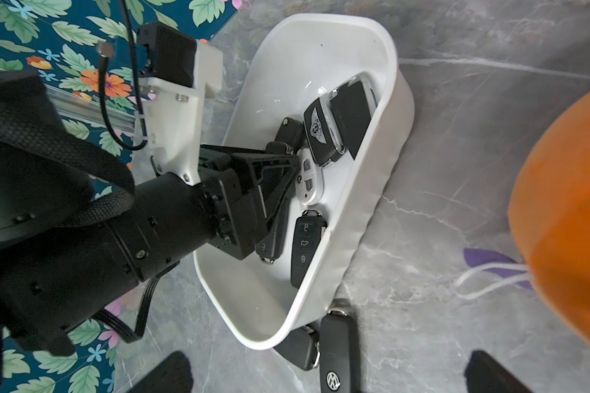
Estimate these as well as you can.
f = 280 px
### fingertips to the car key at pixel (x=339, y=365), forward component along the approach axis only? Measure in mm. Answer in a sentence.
In the pointing direction, the distance still to close between the jaws and the car key at pixel (x=339, y=365) is 85mm.

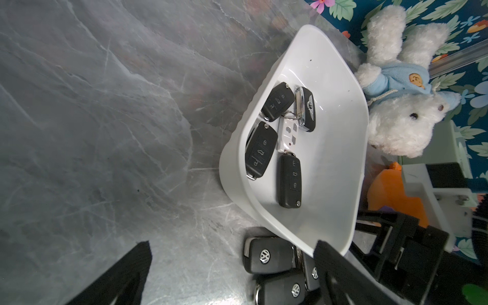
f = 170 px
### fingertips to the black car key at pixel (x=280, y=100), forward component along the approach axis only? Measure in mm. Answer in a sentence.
In the pointing direction, the distance still to close between the jaws and the black car key at pixel (x=280, y=100) is 174mm.

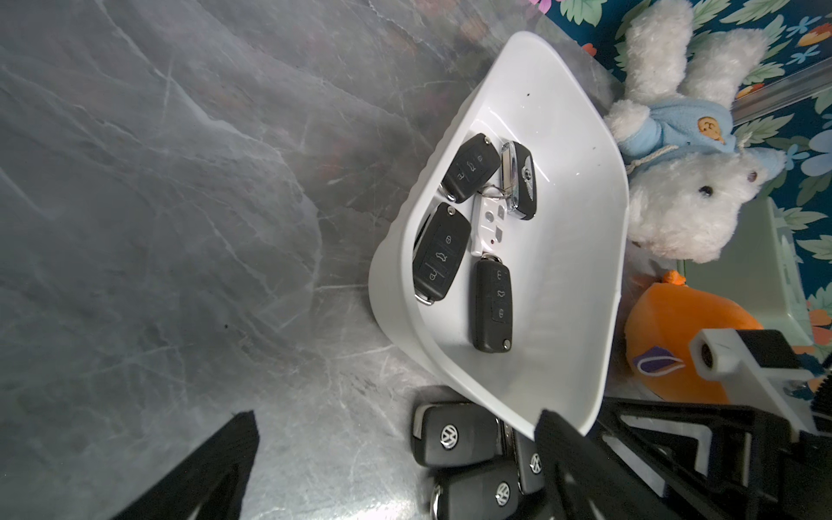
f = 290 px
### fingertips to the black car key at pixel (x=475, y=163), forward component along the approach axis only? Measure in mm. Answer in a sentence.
In the pointing direction, the distance still to close between the jaws and the black car key at pixel (x=475, y=163) is 171mm.

